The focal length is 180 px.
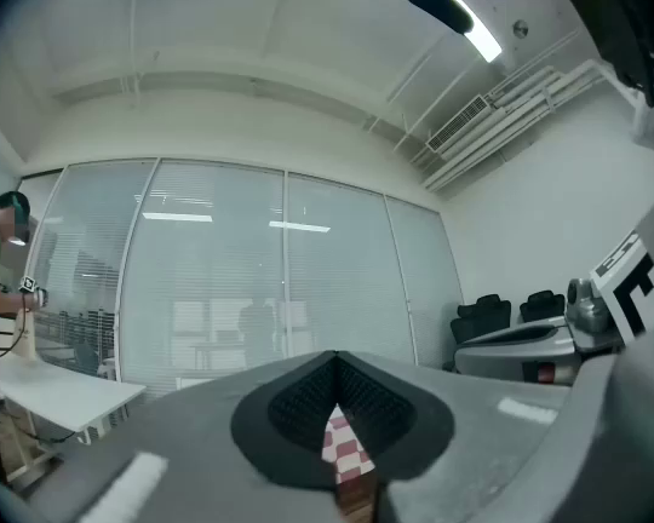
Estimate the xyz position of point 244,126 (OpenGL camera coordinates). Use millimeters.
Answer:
(-776, 1248, -1385)

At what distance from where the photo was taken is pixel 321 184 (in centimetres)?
154.8

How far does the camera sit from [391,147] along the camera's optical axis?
2268mm

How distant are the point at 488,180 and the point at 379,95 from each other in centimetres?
173.4

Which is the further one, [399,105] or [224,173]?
[399,105]

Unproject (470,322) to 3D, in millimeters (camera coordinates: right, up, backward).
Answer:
(1295, -561, -1351)

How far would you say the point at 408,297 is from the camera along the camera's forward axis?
61.21 inches

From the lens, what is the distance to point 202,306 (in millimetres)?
933

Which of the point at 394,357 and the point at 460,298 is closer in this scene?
the point at 394,357

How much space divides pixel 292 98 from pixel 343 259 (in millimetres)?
1960

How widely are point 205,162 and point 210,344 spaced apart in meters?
1.291

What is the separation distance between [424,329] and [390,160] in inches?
81.12

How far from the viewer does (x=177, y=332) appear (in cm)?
82.8

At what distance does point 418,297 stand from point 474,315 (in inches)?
21.98

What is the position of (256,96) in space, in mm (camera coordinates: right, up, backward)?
(-807, 1847, -1557)

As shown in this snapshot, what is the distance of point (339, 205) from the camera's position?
1.555 meters

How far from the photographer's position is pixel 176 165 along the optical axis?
1.065m

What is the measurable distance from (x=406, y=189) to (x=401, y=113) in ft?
3.157

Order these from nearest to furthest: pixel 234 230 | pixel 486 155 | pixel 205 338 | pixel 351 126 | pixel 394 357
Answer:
pixel 205 338
pixel 234 230
pixel 394 357
pixel 486 155
pixel 351 126

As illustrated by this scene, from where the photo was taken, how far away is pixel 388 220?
174.3cm

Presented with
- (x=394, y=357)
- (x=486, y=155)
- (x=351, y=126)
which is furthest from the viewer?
(x=351, y=126)

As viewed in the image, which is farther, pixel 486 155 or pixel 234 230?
pixel 486 155

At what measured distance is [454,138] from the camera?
1.596m
